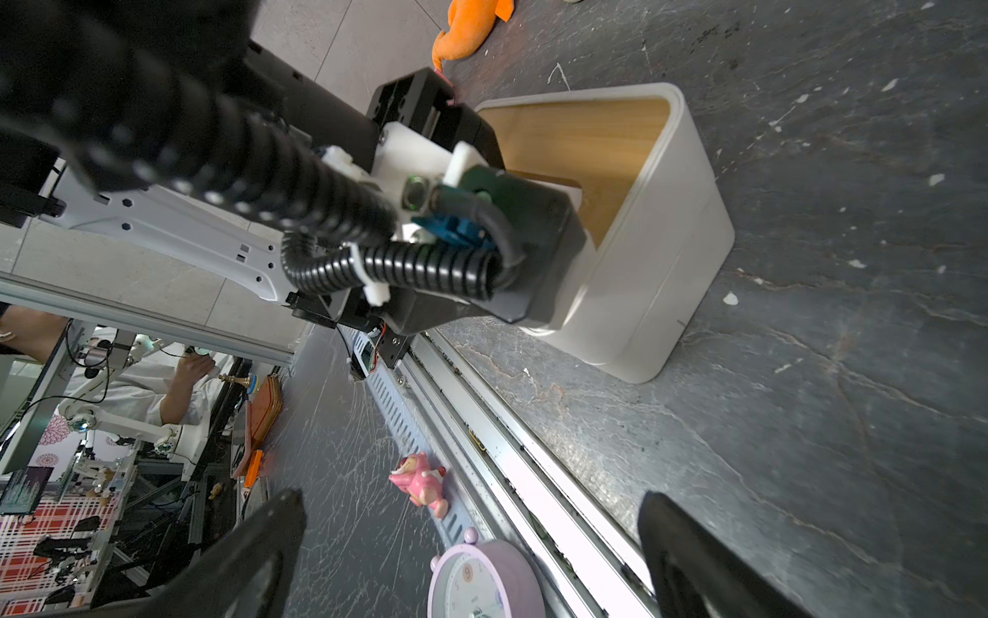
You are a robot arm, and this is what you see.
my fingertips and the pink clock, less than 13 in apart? yes
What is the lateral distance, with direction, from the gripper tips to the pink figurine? 2.2 in to the left
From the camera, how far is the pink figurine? 12.5 in
